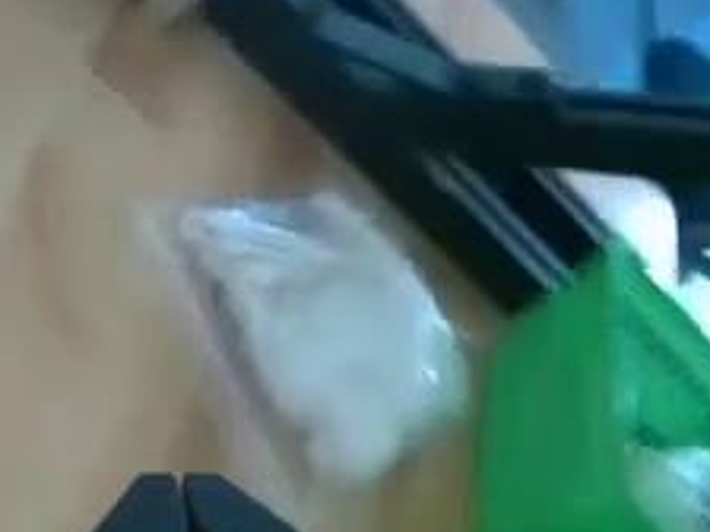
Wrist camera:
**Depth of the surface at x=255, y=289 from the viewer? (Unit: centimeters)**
The surface at x=255, y=289 sits about 29.2 centimeters away.

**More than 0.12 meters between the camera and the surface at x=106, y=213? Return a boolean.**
True

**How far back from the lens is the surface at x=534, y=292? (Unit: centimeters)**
Approximately 40.7 centimeters.

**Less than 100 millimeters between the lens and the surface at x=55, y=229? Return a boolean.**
False

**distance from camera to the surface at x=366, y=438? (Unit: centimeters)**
Estimated at 29.4 centimeters.

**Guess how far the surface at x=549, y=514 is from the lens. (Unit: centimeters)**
I'd estimate 31.6 centimeters.

